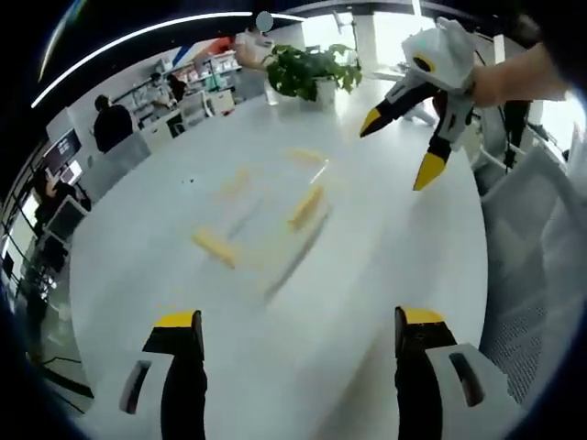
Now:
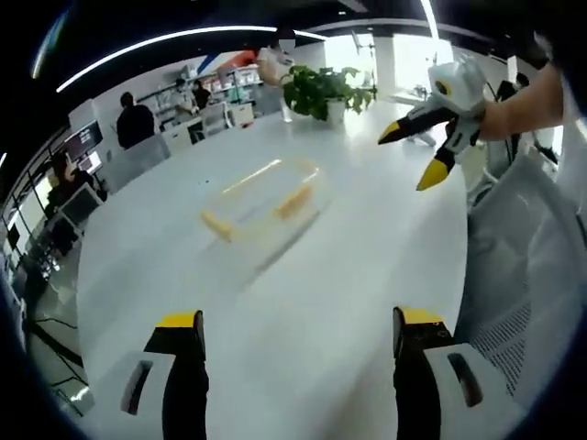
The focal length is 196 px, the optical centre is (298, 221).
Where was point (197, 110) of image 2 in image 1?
[175, 102]
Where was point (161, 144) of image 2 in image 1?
[140, 143]
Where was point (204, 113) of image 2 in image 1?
[182, 104]
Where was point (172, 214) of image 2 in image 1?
[158, 224]
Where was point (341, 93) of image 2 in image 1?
[331, 71]
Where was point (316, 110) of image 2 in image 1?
[304, 90]
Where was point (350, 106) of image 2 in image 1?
[340, 85]
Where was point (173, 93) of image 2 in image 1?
[149, 89]
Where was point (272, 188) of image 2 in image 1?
[268, 182]
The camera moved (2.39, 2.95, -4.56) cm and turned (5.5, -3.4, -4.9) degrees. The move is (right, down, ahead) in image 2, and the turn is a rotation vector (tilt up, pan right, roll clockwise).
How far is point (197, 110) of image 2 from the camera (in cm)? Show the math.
In image 1: (175, 102)
Lens distortion: too large to triangulate
Depth ≈ 324.2 cm
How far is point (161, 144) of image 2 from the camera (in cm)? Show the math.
In image 1: (140, 143)
Lens distortion: too large to triangulate
Depth ≈ 86.3 cm
